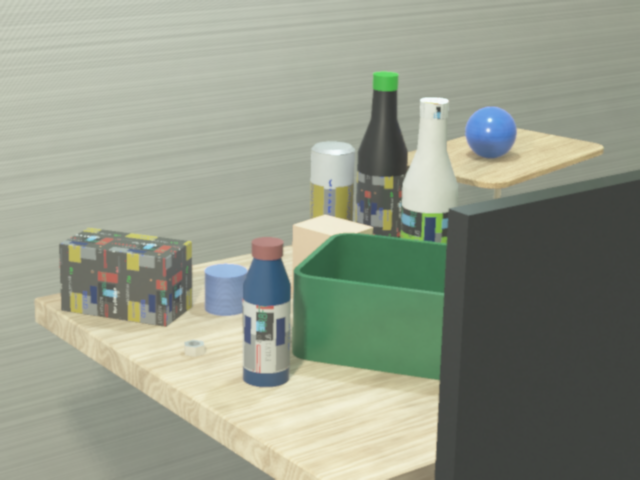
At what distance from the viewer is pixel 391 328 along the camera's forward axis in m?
1.348

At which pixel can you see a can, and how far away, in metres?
[332, 180], 1.674 metres

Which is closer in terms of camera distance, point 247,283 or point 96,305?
point 247,283

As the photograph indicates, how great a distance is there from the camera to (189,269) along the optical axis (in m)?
1.504

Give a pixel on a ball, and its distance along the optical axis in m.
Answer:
(491, 132), 1.690 m

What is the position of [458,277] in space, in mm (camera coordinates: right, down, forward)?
(95, 26, 953)

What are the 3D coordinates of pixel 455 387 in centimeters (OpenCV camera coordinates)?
(9.5, 10.3, 97.5)

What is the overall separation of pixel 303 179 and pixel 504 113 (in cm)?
54.6

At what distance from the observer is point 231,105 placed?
2065 mm

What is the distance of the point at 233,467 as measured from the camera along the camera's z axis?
7.374 feet

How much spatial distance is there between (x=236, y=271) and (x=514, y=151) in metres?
0.449

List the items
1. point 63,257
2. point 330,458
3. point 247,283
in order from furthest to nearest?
point 63,257, point 247,283, point 330,458

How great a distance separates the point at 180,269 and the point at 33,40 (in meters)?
0.523

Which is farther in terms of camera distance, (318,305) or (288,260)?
(288,260)

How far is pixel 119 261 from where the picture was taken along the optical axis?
1.463m

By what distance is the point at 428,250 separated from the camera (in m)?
1.480

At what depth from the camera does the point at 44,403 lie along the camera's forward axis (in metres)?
1.998

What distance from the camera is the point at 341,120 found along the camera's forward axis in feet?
7.223

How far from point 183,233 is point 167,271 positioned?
62.4 cm
